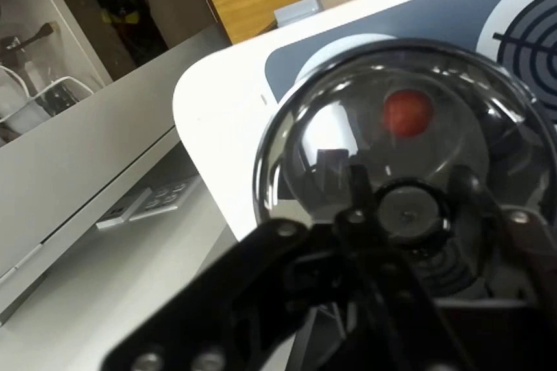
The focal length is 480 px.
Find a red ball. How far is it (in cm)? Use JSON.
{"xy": [408, 106], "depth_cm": 17.8}
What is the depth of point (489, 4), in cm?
28.7
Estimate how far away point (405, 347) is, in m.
0.07
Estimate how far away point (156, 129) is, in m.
0.79
